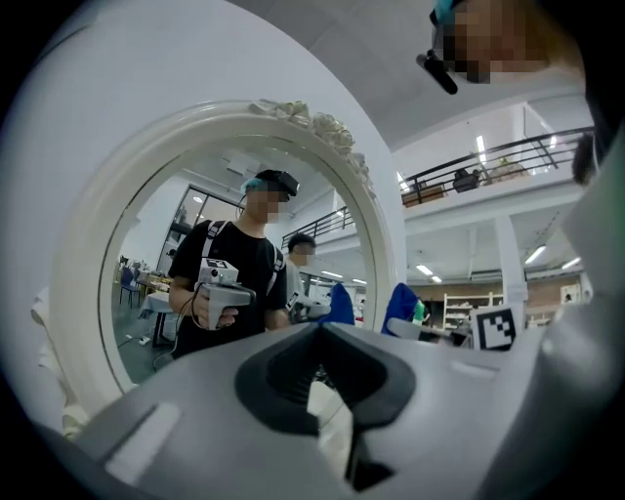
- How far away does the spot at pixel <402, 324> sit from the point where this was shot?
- I'd estimate 0.186 m.
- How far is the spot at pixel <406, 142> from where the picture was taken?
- Roughly 2.680 m from the viewpoint.
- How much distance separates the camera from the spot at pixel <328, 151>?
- Approximately 0.263 m.
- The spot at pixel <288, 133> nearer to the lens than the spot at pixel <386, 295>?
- yes
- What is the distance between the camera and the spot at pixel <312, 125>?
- I'd estimate 0.216 m.
